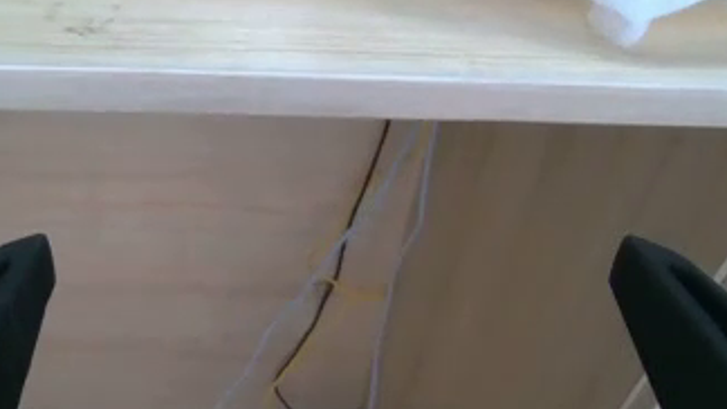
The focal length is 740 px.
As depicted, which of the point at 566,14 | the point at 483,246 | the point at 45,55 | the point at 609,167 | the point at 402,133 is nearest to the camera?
the point at 45,55

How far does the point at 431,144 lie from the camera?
94.8cm

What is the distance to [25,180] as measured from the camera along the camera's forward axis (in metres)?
0.897

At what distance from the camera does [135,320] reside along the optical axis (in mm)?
1089

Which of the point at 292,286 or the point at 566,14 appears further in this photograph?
the point at 292,286

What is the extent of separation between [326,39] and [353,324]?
88.6 centimetres

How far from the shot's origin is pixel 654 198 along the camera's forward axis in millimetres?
504

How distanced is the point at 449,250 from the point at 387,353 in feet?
1.042

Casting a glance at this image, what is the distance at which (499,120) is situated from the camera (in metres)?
0.301

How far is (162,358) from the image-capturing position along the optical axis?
115.5cm

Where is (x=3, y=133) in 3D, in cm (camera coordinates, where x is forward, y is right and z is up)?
(84.8, -42.4, 8.4)

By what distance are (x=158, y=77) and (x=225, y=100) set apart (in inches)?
1.01

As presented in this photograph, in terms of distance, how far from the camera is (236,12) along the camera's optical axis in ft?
1.052

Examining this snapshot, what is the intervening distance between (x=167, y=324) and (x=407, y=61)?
0.893 metres

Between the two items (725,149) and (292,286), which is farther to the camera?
(292,286)

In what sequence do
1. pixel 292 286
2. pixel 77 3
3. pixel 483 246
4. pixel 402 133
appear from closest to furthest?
1. pixel 77 3
2. pixel 483 246
3. pixel 402 133
4. pixel 292 286

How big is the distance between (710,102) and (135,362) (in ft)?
3.355

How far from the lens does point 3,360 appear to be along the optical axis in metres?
0.102

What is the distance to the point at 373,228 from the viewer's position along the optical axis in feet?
3.389

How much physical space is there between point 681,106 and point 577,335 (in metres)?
0.309

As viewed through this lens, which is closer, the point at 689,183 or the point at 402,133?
the point at 689,183

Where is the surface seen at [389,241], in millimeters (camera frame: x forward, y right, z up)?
(1053, 35, -55)

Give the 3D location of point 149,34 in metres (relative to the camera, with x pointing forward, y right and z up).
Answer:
(0.295, -0.085, 0.067)
